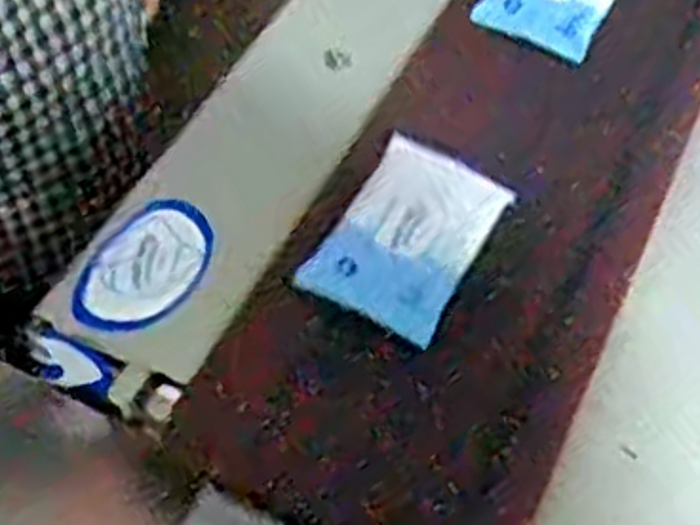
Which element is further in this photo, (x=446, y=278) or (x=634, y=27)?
(x=634, y=27)

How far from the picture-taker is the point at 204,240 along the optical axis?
0.721 metres

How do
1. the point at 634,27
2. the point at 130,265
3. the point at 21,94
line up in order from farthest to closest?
the point at 634,27
the point at 21,94
the point at 130,265

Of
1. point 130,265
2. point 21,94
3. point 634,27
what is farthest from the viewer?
point 634,27

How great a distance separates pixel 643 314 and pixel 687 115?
0.225 m

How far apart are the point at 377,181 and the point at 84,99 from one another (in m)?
0.257

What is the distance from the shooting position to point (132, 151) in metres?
0.955

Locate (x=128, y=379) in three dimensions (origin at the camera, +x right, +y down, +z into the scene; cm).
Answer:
(-12.7, 6.7, 66.6)

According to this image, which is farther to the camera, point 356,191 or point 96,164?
point 96,164

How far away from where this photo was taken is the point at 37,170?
2.881 feet

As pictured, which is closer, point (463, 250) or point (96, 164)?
point (463, 250)

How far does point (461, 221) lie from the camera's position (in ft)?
2.418

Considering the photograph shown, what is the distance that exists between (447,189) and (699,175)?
0.192m

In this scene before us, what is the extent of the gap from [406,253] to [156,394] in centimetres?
17.5

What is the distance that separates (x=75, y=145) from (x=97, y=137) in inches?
1.06

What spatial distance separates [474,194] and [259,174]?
0.512ft

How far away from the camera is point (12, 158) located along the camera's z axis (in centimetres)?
85.1

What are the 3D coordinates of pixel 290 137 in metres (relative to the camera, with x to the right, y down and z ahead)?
(-0.043, -0.090, 0.824)

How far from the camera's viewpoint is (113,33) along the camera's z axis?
871 millimetres

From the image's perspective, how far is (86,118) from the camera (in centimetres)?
88.8

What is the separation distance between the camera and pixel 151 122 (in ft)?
3.231

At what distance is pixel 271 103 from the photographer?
829mm

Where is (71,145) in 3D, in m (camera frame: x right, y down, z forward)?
(-0.215, -0.091, 0.892)
